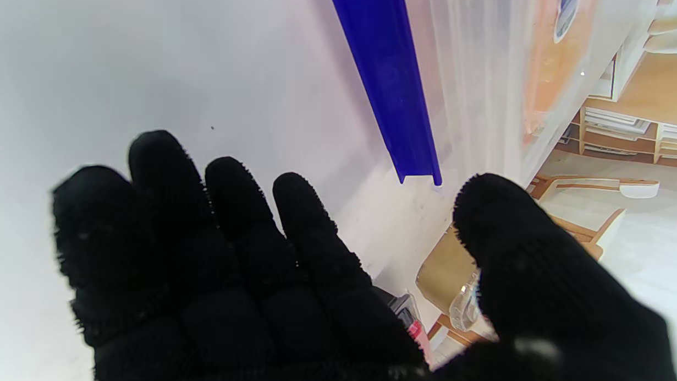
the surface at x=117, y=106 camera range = 11 centimetres
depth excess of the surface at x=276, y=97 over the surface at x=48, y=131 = 5 centimetres
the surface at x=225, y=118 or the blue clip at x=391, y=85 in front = the surface at x=225, y=118
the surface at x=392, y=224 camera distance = 26 centimetres
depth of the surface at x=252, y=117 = 14 centimetres
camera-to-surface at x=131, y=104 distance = 11 centimetres
